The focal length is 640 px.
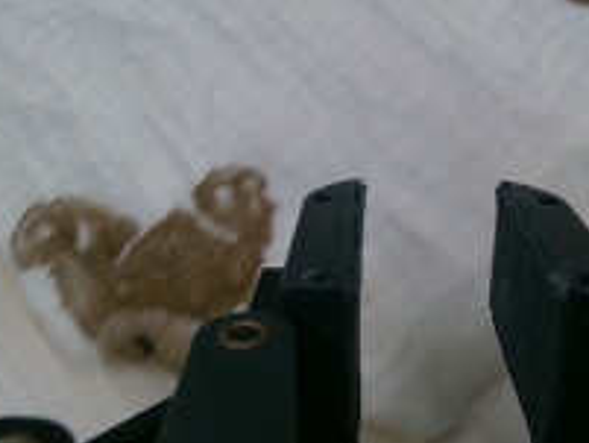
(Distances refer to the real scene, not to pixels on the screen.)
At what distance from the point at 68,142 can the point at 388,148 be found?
0.291ft

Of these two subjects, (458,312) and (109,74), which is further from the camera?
(109,74)

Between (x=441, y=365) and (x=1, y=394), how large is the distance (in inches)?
3.90

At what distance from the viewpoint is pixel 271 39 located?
0.620ft

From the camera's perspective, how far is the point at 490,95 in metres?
0.168

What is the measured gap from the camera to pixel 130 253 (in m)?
0.164

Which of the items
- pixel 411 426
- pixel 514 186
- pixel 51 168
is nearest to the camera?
pixel 514 186

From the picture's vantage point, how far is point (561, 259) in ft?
0.243

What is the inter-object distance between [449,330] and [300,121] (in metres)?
0.069

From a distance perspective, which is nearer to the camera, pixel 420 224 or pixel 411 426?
pixel 411 426

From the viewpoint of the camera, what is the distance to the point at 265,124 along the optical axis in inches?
6.90

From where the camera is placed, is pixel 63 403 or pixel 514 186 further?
pixel 63 403

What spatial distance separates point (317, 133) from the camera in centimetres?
17.1

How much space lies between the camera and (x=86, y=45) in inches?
7.86

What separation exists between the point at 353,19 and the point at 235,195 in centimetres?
6.6

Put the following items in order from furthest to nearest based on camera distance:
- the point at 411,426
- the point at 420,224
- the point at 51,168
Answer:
1. the point at 51,168
2. the point at 420,224
3. the point at 411,426

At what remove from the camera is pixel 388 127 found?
0.169 metres

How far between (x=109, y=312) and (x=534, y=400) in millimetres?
108

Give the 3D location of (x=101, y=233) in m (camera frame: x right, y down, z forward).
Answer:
(-0.048, 0.003, 0.168)

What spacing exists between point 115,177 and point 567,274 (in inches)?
5.21

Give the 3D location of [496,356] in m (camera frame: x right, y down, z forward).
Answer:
(0.045, 0.030, 0.137)

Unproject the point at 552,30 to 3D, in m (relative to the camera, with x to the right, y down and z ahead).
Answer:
(0.075, -0.055, 0.174)

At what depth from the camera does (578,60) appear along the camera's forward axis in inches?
6.64
